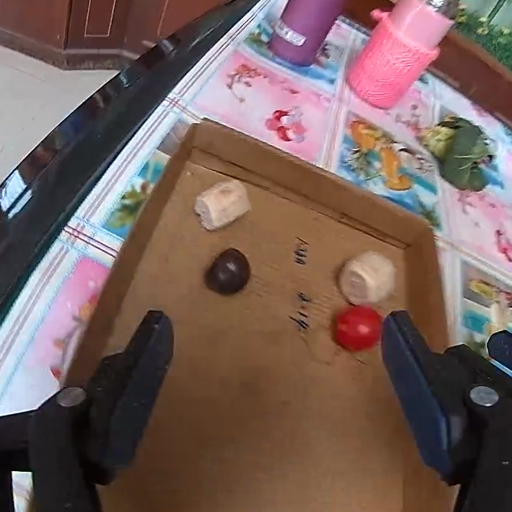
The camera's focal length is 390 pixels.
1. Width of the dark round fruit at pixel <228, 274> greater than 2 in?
No.
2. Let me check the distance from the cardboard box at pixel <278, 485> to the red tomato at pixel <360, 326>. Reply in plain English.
That's roughly 4.2 in.
